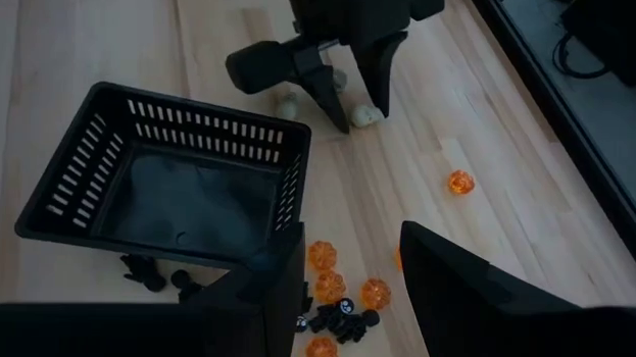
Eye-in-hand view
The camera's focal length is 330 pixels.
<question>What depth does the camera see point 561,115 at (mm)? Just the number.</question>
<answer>369</answer>
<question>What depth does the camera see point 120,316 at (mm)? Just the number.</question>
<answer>35</answer>
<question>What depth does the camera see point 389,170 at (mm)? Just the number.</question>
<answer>310</answer>
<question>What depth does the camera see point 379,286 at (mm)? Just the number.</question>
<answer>256</answer>
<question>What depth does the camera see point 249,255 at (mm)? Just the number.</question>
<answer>250</answer>
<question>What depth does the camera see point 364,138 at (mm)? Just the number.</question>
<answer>320</answer>
